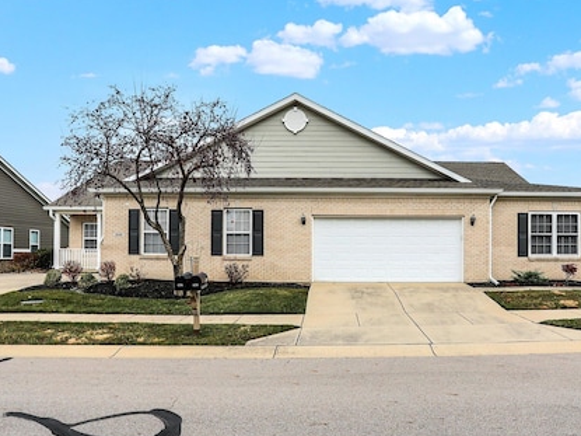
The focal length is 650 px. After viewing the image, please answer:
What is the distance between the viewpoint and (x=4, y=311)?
1527 centimetres

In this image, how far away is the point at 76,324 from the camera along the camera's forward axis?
13331mm

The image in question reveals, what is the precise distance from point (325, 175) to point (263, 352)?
37.8 ft

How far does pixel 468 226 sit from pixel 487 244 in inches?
31.6

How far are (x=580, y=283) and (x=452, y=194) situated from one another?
15.4 ft

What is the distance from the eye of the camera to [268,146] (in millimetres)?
21805

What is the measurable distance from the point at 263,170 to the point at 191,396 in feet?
47.3

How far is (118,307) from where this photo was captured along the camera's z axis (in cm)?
1546

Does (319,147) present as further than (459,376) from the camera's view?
Yes

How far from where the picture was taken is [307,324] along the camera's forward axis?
44.1 feet

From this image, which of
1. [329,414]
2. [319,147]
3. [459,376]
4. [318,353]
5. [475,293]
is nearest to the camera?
[329,414]

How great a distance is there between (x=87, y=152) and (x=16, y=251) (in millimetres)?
21521

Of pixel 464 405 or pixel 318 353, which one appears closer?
pixel 464 405

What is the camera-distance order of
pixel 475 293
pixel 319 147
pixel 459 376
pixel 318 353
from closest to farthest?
pixel 459 376 → pixel 318 353 → pixel 475 293 → pixel 319 147

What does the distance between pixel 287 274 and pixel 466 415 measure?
43.3 feet

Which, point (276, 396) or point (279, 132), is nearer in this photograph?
point (276, 396)

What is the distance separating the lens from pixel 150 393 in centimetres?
791

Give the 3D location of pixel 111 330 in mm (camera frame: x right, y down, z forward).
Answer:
(-3409, 2134, 12759)

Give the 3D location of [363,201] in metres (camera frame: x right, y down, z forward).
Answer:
(2.21, -0.51, 19.70)

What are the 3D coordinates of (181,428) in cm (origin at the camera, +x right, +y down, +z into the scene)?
(-104, 202, 641)

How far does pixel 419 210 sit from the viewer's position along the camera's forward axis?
19.6 metres

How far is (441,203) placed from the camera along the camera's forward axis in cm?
1962

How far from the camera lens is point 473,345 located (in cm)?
1131
